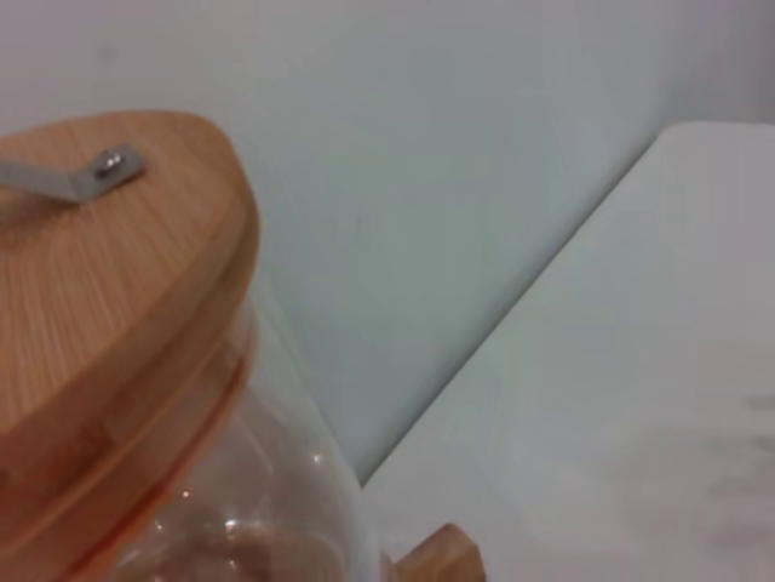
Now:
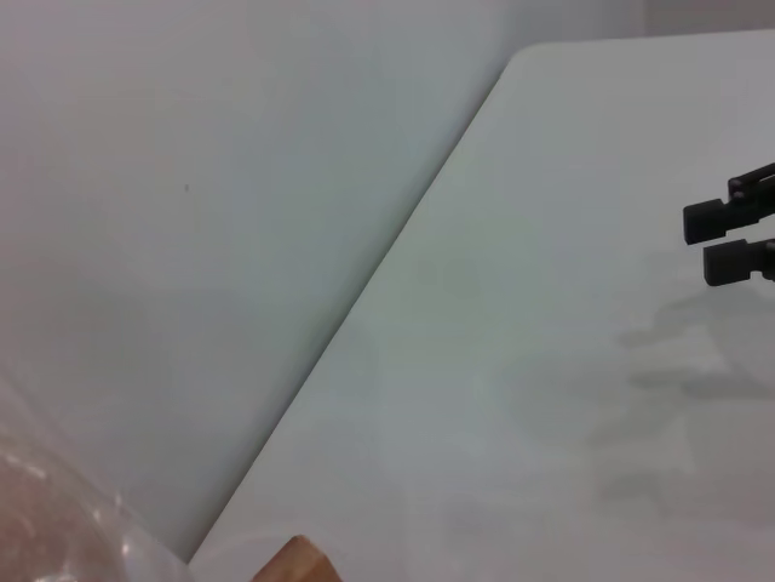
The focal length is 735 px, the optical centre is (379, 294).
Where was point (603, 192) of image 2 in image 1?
[750, 270]
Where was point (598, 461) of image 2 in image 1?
[722, 526]
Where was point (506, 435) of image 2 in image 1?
[631, 488]
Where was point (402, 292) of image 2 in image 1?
[537, 341]
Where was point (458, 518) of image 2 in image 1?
[576, 558]
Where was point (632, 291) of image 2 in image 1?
[772, 369]
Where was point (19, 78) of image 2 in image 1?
[255, 114]
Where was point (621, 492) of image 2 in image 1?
[743, 558]
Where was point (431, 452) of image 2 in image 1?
[554, 493]
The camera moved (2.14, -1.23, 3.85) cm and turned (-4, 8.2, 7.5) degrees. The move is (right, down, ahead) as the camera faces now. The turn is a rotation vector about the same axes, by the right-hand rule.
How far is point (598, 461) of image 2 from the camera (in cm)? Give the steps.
Match in image 1: (722, 526)
Lens distortion: small
Corrected for the turn = (722, 526) rotated by (4, -8.2, -7.5) degrees = (618, 423)
Shift in y = 423 - 461 = -38 px
Pixels from centre = 423 - 294 = 129 px
Depth = (focal length · move down - pixels from centre · move ahead) / shift = (735 · (-1.23) - 129 · 3.85) / (-38) = (-904.05 - 496.65) / (-38) = -1400.7 / (-38) = 36.9 cm
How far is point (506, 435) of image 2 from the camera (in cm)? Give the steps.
Match in image 1: (631, 488)
Lens distortion: small
Corrected for the turn = (631, 488) rotated by (4, -8.2, -7.5) degrees = (534, 402)
Shift in y = 402 - 435 = -33 px
Pixels from centre = 402 - 294 = 108 px
Depth = (focal length · move down - pixels from centre · move ahead) / shift = (735 · (-1.23) - 108 · 3.85) / (-33) = (-904.05 - 415.8) / (-33) = -1319.85 / (-33) = 40.0 cm
